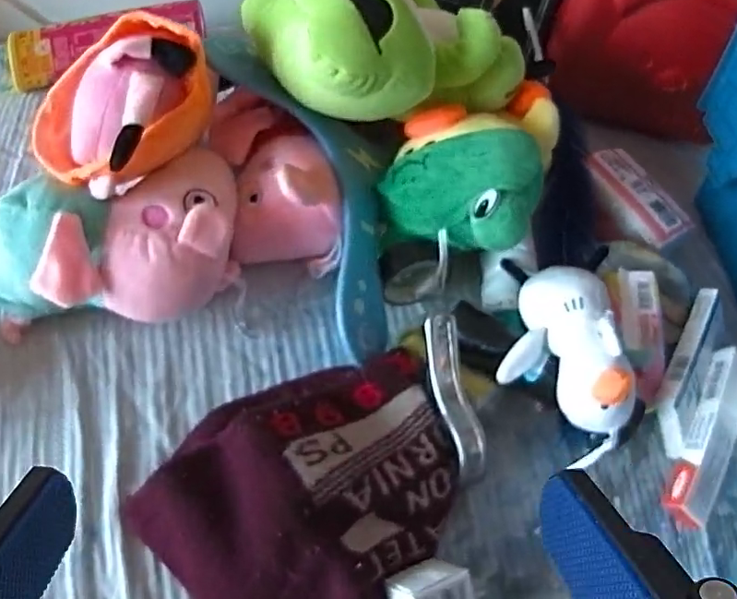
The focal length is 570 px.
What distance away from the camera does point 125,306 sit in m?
0.338

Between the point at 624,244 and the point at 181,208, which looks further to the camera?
the point at 624,244

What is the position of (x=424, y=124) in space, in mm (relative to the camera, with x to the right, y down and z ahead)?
(41, -122, 384)

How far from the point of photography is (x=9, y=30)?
1.854 ft

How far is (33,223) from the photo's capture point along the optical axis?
0.315 metres

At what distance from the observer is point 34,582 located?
8.0cm

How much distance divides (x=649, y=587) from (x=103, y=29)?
0.606m

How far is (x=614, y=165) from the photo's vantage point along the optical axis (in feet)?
1.658

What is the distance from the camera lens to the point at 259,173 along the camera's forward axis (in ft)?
1.308

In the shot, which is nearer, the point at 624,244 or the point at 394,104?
the point at 394,104

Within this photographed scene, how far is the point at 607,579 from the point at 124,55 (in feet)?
1.138

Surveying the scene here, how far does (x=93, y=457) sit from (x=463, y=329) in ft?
0.827

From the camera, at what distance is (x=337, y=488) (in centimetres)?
29.0

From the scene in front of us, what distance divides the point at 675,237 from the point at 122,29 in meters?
0.477

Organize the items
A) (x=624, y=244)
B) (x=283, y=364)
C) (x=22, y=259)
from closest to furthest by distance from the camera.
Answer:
(x=22, y=259)
(x=283, y=364)
(x=624, y=244)

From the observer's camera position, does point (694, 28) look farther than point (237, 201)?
Yes

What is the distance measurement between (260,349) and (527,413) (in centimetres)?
19.5

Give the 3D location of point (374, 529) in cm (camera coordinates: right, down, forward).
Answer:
(0.5, 12.7, 29.8)

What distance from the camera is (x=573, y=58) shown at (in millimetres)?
557

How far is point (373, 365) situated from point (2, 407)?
25.0 cm

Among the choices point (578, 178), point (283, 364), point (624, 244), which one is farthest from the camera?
point (578, 178)

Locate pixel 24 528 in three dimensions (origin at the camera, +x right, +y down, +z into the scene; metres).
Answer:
(-0.058, 0.040, 0.080)

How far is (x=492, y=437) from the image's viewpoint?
0.380 metres
